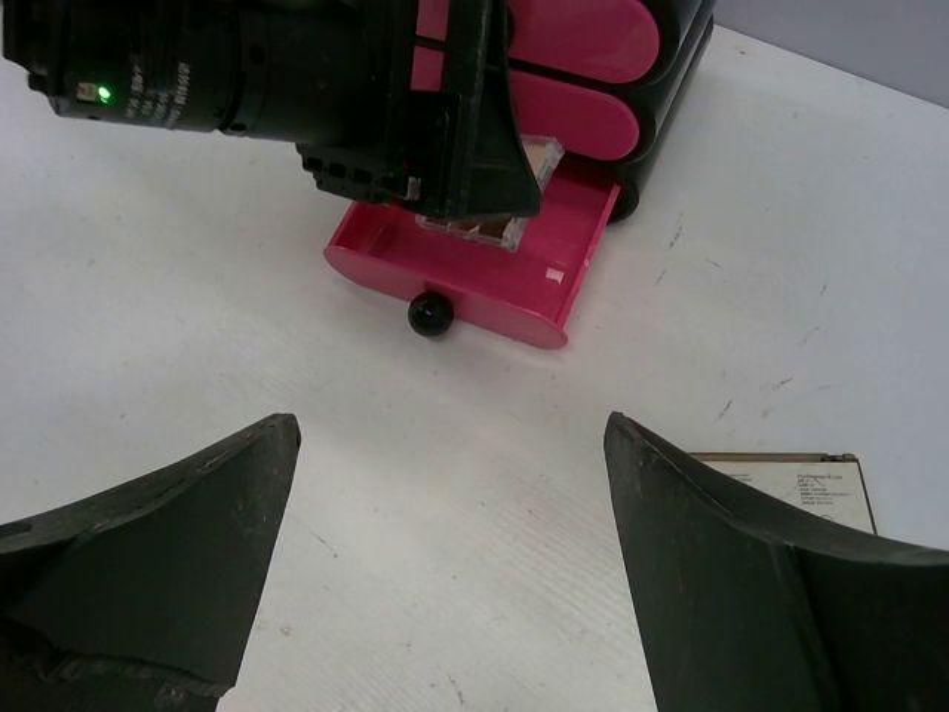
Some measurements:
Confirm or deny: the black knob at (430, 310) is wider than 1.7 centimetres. Yes
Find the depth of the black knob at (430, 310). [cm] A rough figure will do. The black knob at (430, 310) sits about 37 centimetres away.
